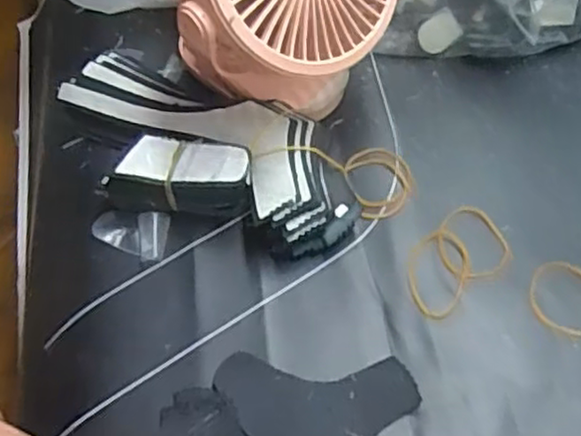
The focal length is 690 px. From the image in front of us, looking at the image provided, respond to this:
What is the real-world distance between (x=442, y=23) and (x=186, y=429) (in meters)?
0.315

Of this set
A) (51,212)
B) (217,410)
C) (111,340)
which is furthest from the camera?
(51,212)

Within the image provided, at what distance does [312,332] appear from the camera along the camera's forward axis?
0.369 metres

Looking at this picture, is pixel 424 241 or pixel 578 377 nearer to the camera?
pixel 578 377

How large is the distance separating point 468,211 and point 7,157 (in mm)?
1164

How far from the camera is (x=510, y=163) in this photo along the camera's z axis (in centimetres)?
41.7

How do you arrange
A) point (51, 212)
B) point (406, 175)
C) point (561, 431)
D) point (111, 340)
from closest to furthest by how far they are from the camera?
1. point (561, 431)
2. point (111, 340)
3. point (406, 175)
4. point (51, 212)

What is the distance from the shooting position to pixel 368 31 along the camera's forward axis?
1.243 ft

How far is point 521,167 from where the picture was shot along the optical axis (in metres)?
0.415

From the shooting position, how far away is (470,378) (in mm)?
347

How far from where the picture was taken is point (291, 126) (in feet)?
1.300

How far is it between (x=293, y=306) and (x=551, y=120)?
20.4cm

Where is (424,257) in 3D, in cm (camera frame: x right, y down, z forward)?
(7.5, 2.1, 38.6)

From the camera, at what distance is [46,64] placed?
58.4cm

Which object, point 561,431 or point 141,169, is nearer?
point 561,431

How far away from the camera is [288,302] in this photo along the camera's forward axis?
0.380 metres

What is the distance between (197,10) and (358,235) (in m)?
0.156

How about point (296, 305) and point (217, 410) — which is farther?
point (296, 305)

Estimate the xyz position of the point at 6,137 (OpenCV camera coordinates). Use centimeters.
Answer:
(-56.4, -16.3, 138.5)

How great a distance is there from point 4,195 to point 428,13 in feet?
3.434

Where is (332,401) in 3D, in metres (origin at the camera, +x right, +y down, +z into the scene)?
(0.021, 0.087, 0.348)

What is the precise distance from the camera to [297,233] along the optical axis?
0.375 m

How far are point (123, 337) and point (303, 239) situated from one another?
0.352 ft
